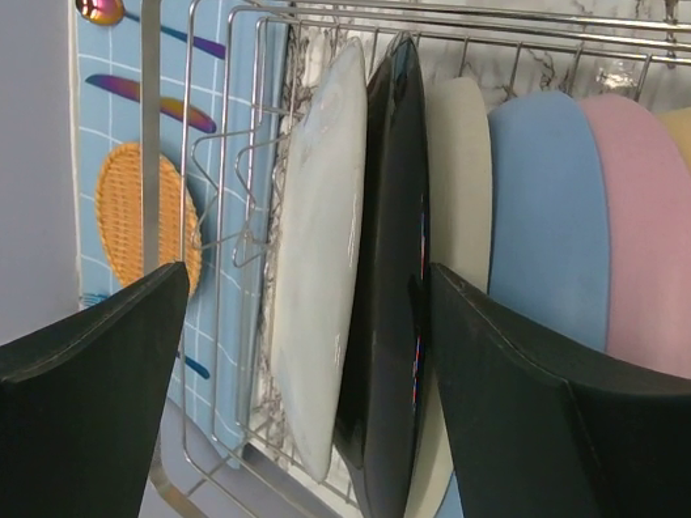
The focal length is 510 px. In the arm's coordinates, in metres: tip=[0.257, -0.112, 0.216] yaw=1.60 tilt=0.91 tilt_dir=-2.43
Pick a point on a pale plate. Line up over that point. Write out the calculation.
Pale plate: at (326, 157)
Spot straight below the gripper: (317, 269)
Error right in the image ≈ -0.004 m
Error up in the image ≈ 0.032 m
Image right, in the arm's axes = (cos(yaw), sin(yaw)) = (cos(1.60), sin(1.60)) = (-0.029, 1.000)
Image up, in the arm's axes = (-sin(yaw), cos(yaw)) = (-1.000, -0.029)
Move = error right * image right + error up * image up = -0.004 * (-0.029, 1.000) + 0.032 * (-1.000, -0.029) = (-0.032, -0.005) m
Goal = tip + move = (0.257, -0.112) + (-0.032, -0.005) = (0.225, -0.117) m
Distance to move = sqrt((-0.032)^2 + (-0.005)^2) = 0.032 m
Lined up to begin with (within 0.02 m)? 0.032 >= 0.02, so no
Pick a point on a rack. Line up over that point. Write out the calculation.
Rack: at (660, 47)
Spot straight below the gripper: (317, 269)
Error right in the image ≈ 0.060 m
Error up in the image ≈ 0.073 m
Image right, in the arm's axes = (cos(yaw), sin(yaw)) = (cos(1.60), sin(1.60)) = (-0.029, 1.000)
Image up, in the arm's axes = (-sin(yaw), cos(yaw)) = (-1.000, -0.029)
Move = error right * image right + error up * image up = 0.060 * (-0.029, 1.000) + 0.073 * (-1.000, -0.029) = (-0.075, 0.058) m
Goal = tip + move = (0.257, -0.112) + (-0.075, 0.058) = (0.182, -0.054) m
Distance to move = sqrt((-0.075)^2 + 0.058^2) = 0.095 m
Lined up to begin with (within 0.02 m)? 0.095 >= 0.02, so no
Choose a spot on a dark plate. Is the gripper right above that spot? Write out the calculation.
Dark plate: at (378, 414)
Spot straight below the gripper: (317, 269)
Error right in the image ≈ 0.027 m
Error up in the image ≈ -0.035 m
Image right, in the arm's axes = (cos(yaw), sin(yaw)) = (cos(1.60), sin(1.60)) = (-0.029, 1.000)
Image up, in the arm's axes = (-sin(yaw), cos(yaw)) = (-1.000, -0.029)
Move = error right * image right + error up * image up = 0.027 * (-0.029, 1.000) + (-0.035) * (-1.000, -0.029) = (0.034, 0.028) m
Goal = tip + move = (0.257, -0.112) + (0.034, 0.028) = (0.291, -0.084) m
Distance to move = sqrt(0.034^2 + 0.028^2) = 0.044 m
Lined up (within 0.02 m)? 0.044 >= 0.02, so no
